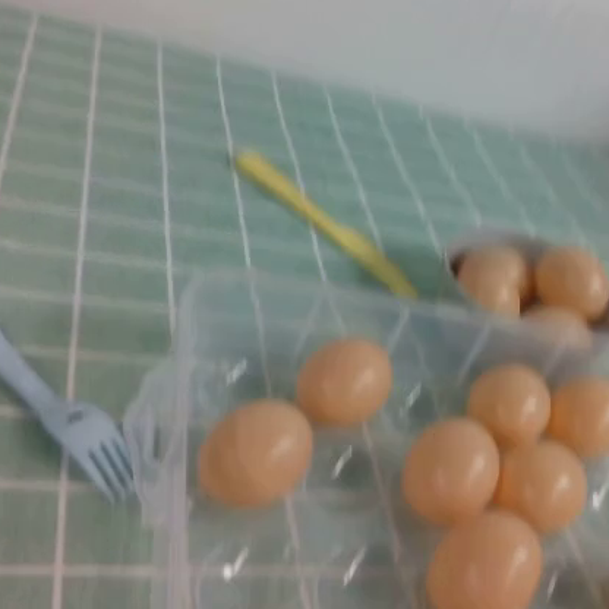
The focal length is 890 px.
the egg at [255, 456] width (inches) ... 1.8
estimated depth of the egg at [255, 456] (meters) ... 0.351
